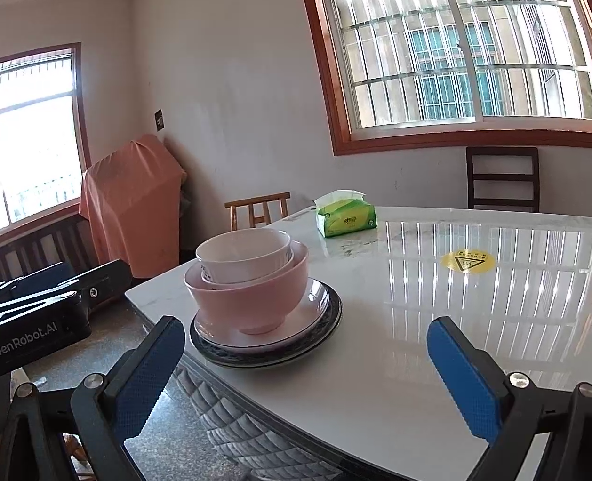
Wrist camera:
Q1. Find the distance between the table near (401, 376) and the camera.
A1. roughly 0.8 ft

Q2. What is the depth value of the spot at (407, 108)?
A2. roughly 4.5 ft

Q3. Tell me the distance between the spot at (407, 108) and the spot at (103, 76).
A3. roughly 9.7 ft

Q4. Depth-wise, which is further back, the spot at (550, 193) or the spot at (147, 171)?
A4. the spot at (147, 171)

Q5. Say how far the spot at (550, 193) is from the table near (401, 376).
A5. roughly 4.0 ft

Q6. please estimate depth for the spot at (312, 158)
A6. roughly 5.2 ft

